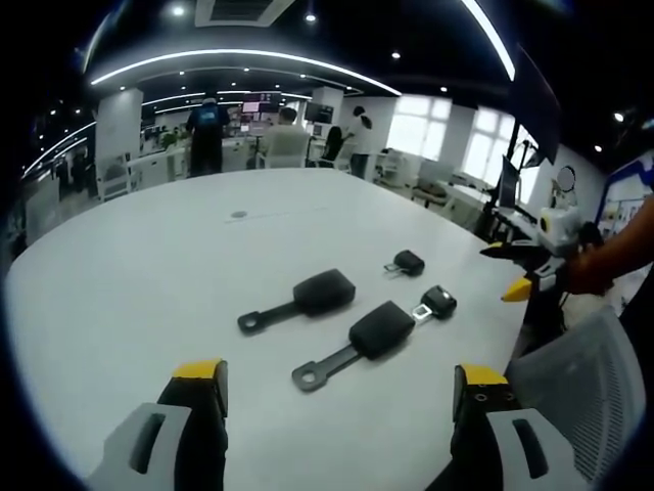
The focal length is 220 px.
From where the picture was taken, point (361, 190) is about 86.5 centimeters away.
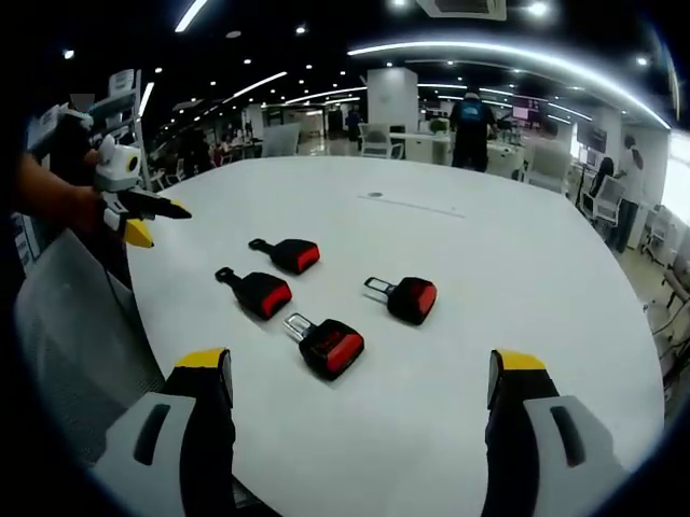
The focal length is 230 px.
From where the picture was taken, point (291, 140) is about 152.0 centimeters away.
